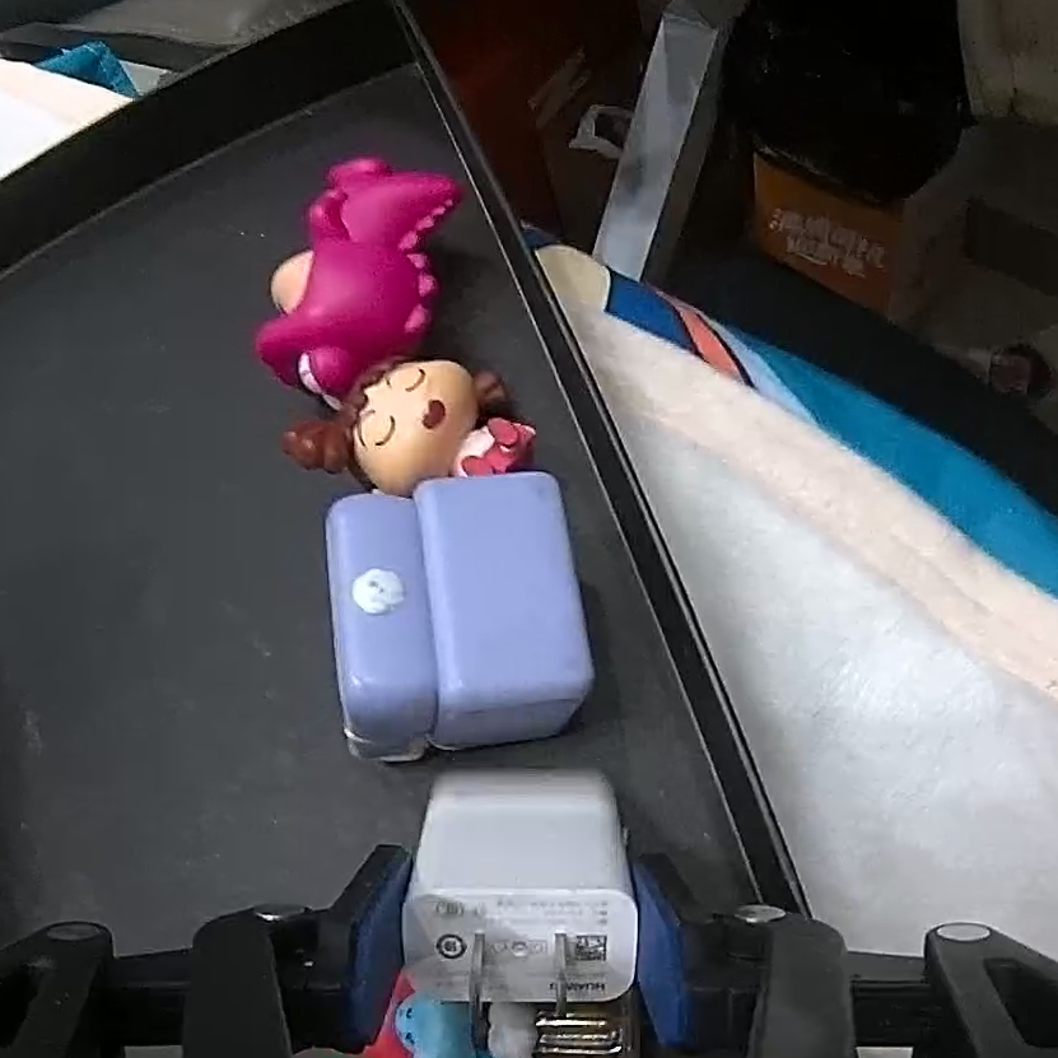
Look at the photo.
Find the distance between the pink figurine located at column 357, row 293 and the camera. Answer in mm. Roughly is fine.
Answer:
Approximately 196 mm
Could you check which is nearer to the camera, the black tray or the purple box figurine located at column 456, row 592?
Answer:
The purple box figurine
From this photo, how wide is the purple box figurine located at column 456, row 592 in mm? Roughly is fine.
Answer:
Approximately 42 mm
